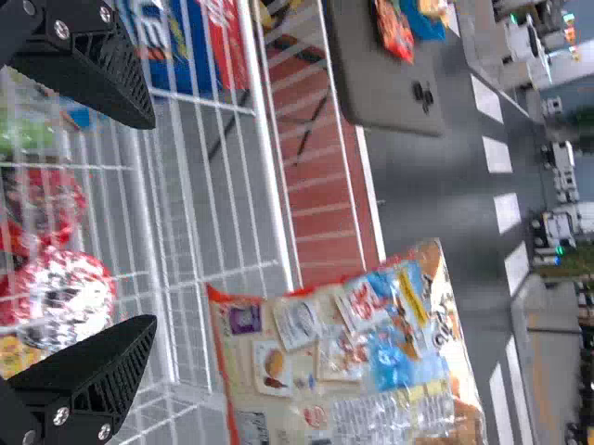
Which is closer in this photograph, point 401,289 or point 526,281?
point 401,289

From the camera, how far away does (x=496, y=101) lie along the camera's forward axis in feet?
20.312

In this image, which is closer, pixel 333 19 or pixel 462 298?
pixel 333 19

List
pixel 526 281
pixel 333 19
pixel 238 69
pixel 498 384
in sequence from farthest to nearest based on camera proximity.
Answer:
pixel 526 281 > pixel 498 384 > pixel 333 19 > pixel 238 69

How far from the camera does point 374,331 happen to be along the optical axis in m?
0.275

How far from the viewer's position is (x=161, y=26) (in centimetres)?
36.8

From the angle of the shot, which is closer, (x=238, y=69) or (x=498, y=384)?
(x=238, y=69)

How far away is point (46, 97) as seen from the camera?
1.370 ft

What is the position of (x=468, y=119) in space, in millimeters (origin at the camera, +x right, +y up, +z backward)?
(2187, 1331, -4763)

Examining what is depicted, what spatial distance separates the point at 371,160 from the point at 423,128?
4.512 ft

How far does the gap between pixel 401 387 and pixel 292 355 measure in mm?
84

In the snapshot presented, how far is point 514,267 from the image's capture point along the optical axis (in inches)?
218.28

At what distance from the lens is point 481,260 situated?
4.337 meters

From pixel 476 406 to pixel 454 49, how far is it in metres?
5.419

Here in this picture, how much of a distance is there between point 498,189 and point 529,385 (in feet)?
9.285

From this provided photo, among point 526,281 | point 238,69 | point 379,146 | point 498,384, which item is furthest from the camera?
point 526,281

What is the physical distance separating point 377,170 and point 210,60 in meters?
2.427

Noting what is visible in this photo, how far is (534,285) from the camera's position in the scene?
6.004 metres

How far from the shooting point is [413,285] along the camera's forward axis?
282mm

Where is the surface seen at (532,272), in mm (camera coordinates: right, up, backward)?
(4097, -922, -6431)

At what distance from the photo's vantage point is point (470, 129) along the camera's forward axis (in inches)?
187.66

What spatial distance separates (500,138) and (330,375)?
22.352 feet

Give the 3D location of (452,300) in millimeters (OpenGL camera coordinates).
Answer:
(122, -65, -294)
